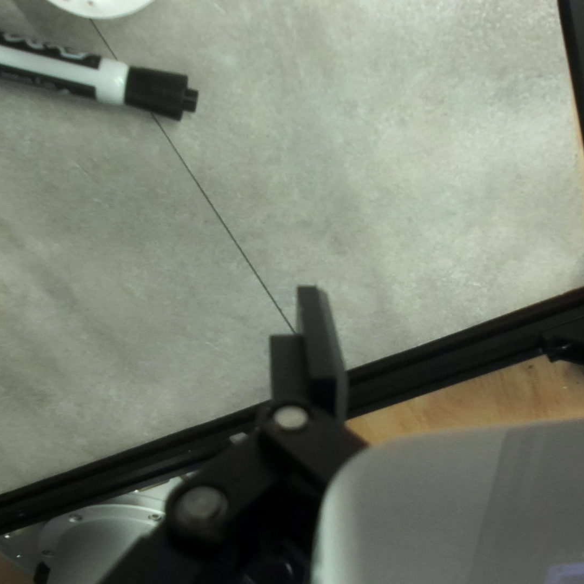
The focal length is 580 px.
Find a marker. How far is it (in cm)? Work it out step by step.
Position in the image: (34, 65)
Edge pixels: (24, 83), (35, 41)
Size in pixels = √((35 − 24)² + (83 − 41)²) = 43 px
Real size ≈ 1.5 cm
Depth = focal length × real size ÷ size in pixels = 580 × 1.5 ÷ 43 = 20.2 cm
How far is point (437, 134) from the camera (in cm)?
25.0
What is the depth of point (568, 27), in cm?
22.8
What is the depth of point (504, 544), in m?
0.066
